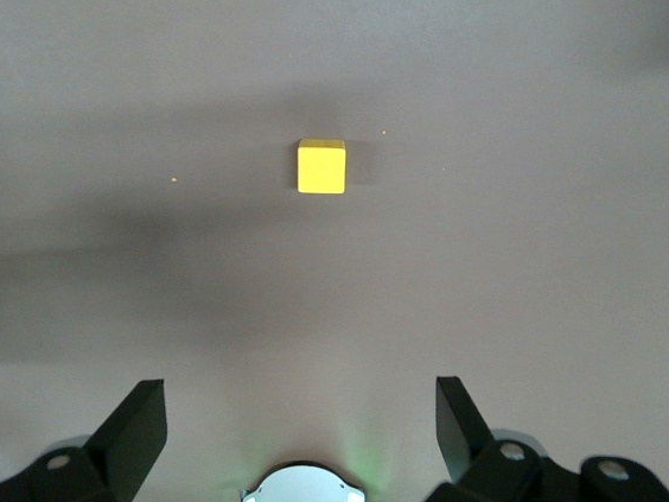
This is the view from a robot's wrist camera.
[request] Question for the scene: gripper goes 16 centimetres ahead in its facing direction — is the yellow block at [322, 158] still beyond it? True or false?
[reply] true
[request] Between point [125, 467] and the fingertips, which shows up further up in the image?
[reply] the fingertips
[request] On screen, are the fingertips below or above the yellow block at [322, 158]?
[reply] below
